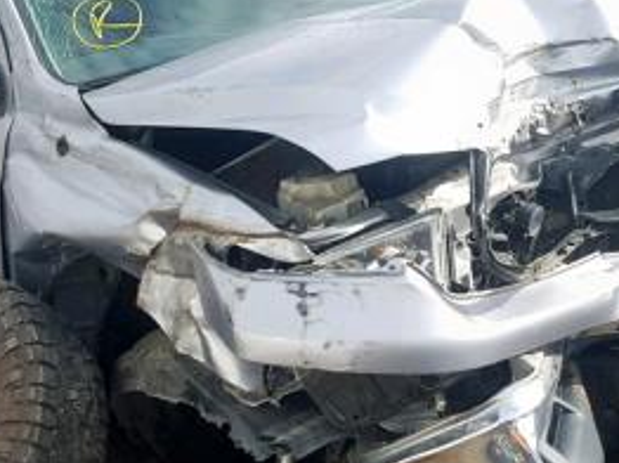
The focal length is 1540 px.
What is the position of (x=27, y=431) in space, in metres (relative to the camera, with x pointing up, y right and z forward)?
(-0.46, -0.65, 3.55)

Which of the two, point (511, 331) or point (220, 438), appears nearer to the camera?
point (511, 331)

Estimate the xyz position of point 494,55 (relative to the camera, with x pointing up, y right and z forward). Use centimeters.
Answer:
(41, 43, 358)

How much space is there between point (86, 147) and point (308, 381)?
2.96 ft

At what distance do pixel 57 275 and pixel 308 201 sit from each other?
3.06 feet

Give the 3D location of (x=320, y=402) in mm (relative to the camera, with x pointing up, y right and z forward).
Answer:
(-374, 23, 3352)

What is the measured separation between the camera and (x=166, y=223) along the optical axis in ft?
11.5

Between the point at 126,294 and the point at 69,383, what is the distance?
445 millimetres

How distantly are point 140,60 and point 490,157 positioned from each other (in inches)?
44.4

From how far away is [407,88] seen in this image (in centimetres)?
340

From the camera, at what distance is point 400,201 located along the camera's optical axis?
3413 mm

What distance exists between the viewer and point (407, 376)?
3.30 metres

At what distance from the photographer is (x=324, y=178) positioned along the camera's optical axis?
345 cm

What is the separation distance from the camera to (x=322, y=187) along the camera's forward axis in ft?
11.2

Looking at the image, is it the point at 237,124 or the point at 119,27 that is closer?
the point at 237,124

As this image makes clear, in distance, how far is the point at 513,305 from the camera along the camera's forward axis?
3.26m

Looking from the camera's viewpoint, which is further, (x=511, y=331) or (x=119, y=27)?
(x=119, y=27)

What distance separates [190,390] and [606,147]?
1157mm

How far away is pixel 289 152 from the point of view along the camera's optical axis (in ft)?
12.0

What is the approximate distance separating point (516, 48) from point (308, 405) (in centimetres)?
97

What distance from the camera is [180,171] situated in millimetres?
3560
